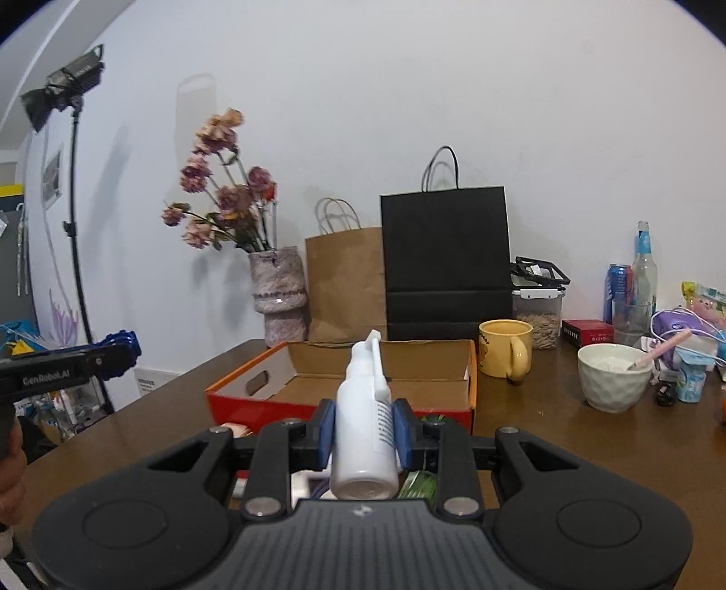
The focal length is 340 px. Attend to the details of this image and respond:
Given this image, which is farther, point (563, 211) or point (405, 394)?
point (563, 211)

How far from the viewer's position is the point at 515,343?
0.482 metres

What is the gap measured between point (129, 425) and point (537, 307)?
2.529 feet

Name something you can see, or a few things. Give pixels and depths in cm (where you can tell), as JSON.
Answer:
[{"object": "open box", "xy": [314, 390]}, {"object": "white spray bottle", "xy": [364, 422], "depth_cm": 12.1}]

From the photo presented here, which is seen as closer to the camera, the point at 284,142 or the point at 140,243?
the point at 284,142

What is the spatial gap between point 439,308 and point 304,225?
1.336 ft

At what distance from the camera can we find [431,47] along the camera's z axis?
1.934 ft

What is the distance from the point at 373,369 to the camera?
0.154 metres

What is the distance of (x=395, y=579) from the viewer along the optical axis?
3.9 cm

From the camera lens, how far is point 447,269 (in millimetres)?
632

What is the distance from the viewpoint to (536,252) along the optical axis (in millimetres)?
664

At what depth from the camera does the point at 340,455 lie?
111 millimetres

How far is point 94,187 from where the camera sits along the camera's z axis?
108.9 cm

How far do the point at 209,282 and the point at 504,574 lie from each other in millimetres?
1079

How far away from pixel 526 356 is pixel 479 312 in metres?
0.184

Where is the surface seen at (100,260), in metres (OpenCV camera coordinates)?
(-1.209, -0.306, 1.173)

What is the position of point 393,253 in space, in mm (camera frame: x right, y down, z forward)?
(57, -149, 665)

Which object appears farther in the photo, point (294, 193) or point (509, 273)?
point (294, 193)
